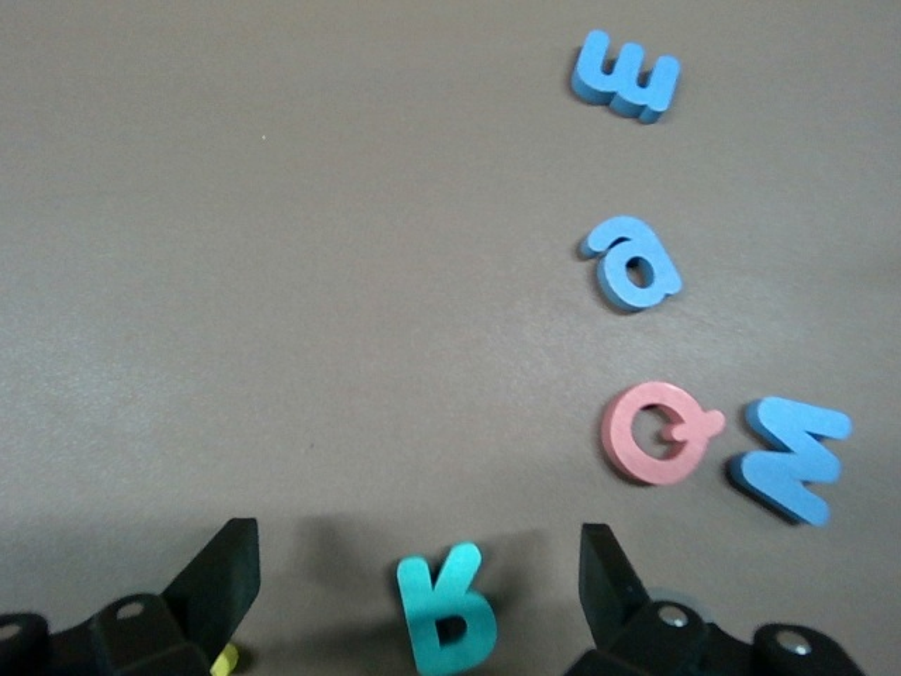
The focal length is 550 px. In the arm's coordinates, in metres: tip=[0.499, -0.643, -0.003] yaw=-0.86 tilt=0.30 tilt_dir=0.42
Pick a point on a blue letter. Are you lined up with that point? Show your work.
Blue letter: pixel (430, 604)
Where the gripper would land: (420, 548)
Offset right in the image ≈ 0.003 m
Offset up in the image ≈ -0.015 m
Image right, in the arm's axes = (cos(yaw), sin(yaw)) = (cos(-0.86), sin(-0.86)) = (0.652, -0.758)
Image up, in the arm's axes = (-sin(yaw), cos(yaw)) = (0.758, 0.652)
Move = offset right * image right + offset up * image up = 0.003 * (0.652, -0.758) + (-0.015) * (0.758, 0.652) = (-0.009, -0.012) m
Target = tip + move = (0.499, -0.643) + (-0.009, -0.012) = (0.490, -0.655) m
Distance to move = sqrt((-0.009)^2 + (-0.012)^2) = 0.015 m
Lined up (within 0.02 m)? 0.015 < 0.02, so yes
